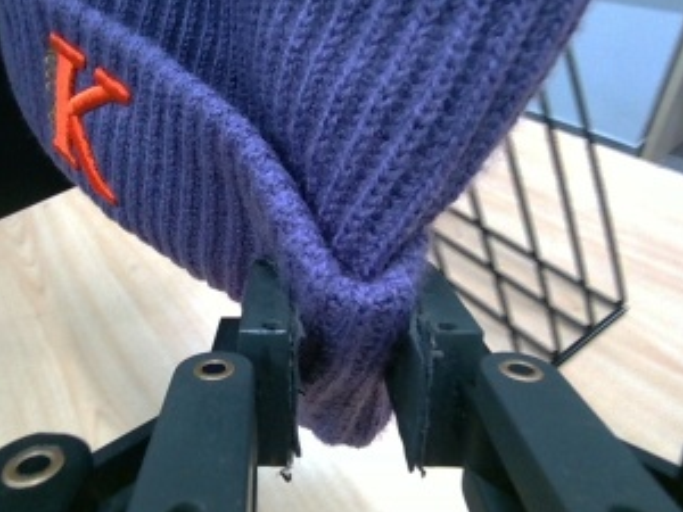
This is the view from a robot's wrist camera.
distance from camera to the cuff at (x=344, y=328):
8.3cm
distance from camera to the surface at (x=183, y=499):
4.6cm
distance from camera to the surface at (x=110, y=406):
29.7cm
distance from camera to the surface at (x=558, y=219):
40.0cm
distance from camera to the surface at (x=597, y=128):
144.9cm
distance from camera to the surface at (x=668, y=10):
118.5cm
